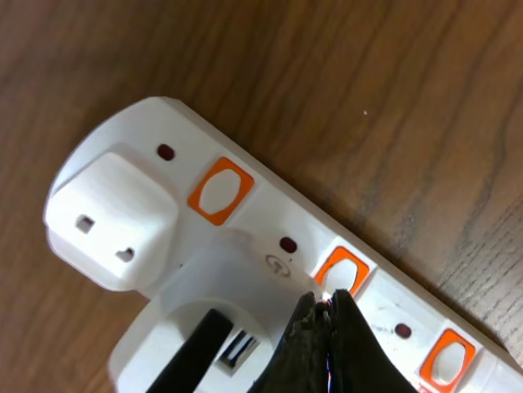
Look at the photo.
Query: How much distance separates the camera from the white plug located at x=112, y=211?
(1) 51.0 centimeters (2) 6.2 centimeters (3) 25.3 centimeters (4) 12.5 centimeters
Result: (4)
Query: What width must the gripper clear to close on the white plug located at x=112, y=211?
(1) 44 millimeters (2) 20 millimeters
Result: (1)
